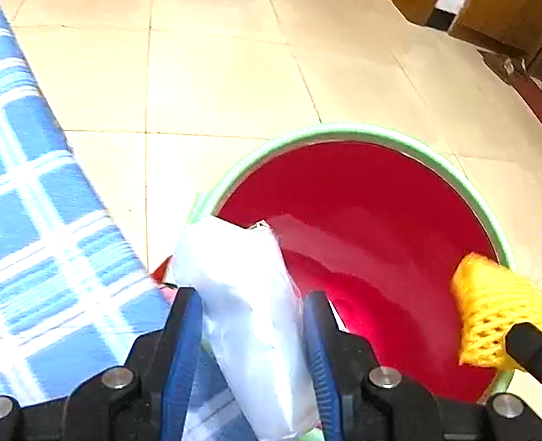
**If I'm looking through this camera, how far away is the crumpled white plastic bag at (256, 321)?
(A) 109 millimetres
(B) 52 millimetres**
(A)

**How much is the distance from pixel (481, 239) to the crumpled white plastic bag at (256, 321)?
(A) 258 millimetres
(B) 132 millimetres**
(A)

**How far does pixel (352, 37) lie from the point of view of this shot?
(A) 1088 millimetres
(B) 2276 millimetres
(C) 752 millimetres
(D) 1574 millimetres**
(D)

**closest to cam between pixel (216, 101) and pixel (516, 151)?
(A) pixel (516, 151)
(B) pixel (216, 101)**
(B)

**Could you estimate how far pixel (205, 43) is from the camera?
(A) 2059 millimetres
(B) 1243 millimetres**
(B)

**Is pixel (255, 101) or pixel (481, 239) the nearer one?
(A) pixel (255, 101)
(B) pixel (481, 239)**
(B)

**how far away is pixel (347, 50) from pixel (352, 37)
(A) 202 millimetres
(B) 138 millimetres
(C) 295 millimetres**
(B)

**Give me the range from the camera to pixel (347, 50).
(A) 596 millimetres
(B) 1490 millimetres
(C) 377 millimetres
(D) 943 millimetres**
(B)

